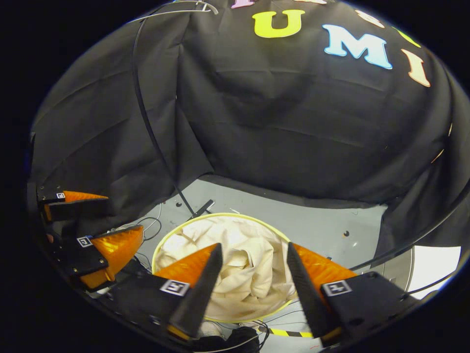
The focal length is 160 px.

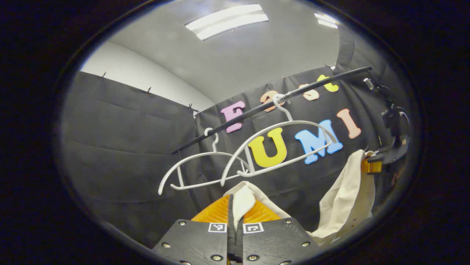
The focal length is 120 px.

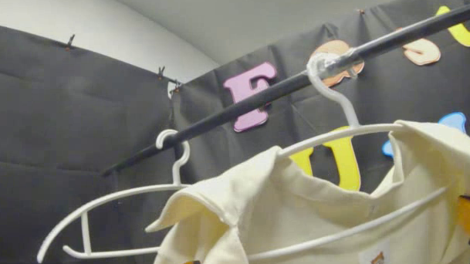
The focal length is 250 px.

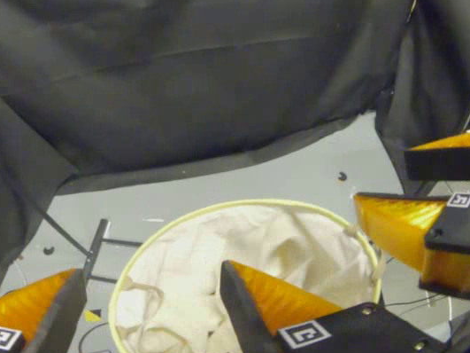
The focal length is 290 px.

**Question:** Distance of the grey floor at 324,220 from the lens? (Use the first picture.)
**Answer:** That's 31.4 inches.

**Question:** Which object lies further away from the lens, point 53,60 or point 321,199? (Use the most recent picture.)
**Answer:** The more distant is point 321,199.

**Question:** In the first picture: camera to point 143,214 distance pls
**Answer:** Looks like 42.9 inches.

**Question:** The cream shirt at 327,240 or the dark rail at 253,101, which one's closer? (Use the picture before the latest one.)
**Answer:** The cream shirt sits closer.

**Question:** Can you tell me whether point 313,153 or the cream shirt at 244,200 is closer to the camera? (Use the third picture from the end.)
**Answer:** The cream shirt at 244,200.

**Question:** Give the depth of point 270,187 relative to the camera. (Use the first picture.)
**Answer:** Roughly 41.0 inches.

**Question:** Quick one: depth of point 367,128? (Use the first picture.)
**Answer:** The camera is 19.8 inches from point 367,128.

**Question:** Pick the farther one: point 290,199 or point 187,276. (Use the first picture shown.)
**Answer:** Point 290,199, by depth.

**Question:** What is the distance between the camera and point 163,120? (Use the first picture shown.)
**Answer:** I'd estimate 34.0 inches.

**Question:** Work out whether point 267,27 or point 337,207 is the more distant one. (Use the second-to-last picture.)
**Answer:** That would be point 267,27.

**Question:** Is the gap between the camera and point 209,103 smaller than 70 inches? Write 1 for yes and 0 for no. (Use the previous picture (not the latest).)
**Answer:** 1

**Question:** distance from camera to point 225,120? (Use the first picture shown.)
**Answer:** About 31.9 inches from the camera.

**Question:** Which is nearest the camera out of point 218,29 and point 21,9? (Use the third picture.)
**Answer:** Should be point 21,9.

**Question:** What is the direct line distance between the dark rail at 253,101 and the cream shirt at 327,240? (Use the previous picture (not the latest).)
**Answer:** Looks like 7.8 inches.

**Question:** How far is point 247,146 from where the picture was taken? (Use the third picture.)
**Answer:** Around 42.7 inches.

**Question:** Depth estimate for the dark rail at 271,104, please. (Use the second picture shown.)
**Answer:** 12.3 inches.

